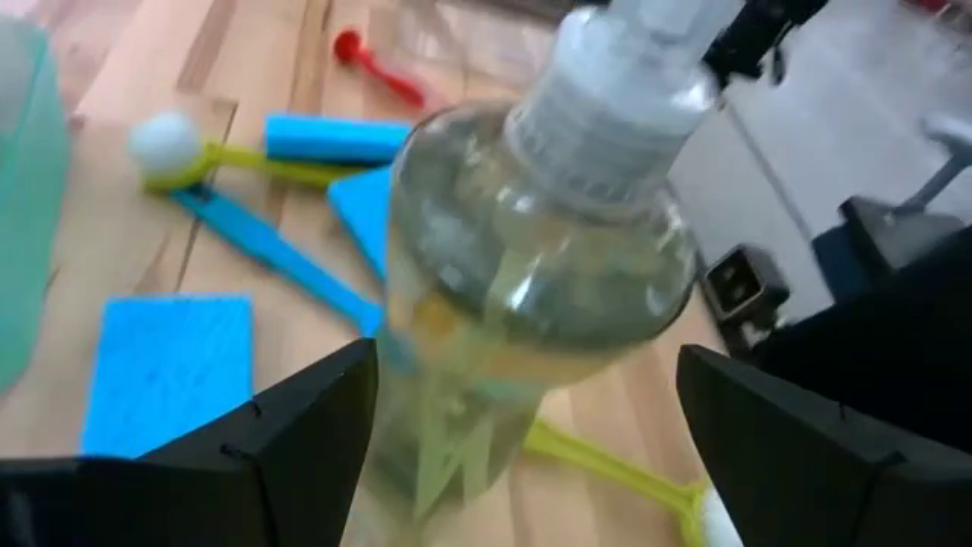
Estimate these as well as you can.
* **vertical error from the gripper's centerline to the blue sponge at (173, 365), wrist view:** down by 63 mm
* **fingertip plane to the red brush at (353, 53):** 377 mm
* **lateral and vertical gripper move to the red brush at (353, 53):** left by 133 mm / up by 94 mm
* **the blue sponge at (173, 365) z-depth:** 233 mm
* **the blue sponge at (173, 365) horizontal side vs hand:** left
